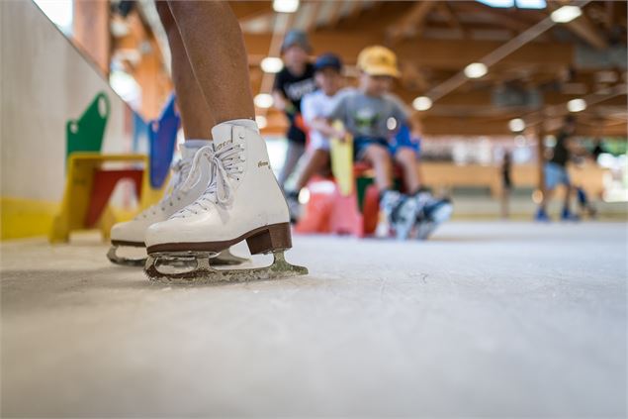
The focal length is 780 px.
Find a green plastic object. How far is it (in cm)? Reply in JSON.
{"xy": [88, 127], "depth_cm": 311.4}
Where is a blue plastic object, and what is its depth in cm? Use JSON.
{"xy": [163, 143], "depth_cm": 272.6}
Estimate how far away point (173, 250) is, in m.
1.621
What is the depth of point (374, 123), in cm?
319.8
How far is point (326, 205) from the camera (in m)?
3.542
